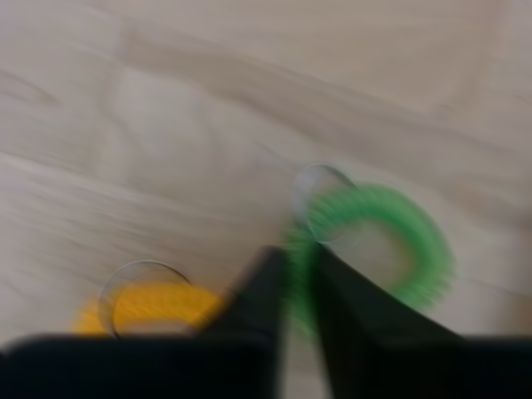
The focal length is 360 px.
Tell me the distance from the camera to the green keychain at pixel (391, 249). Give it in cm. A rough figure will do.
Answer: 10 cm.
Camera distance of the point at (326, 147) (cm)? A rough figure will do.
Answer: That's 10 cm.
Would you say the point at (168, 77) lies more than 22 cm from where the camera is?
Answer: No.
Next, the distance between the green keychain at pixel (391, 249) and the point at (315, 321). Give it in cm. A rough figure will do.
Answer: Looks like 3 cm.
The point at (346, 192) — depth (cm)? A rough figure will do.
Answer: Estimated at 10 cm.
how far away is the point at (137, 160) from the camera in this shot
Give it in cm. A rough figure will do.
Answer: Estimated at 9 cm.
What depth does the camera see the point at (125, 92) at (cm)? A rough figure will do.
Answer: 9 cm, roughly.
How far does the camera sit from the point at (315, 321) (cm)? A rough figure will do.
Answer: Looks like 9 cm.
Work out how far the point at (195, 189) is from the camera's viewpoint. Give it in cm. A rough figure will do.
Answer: That's 10 cm.
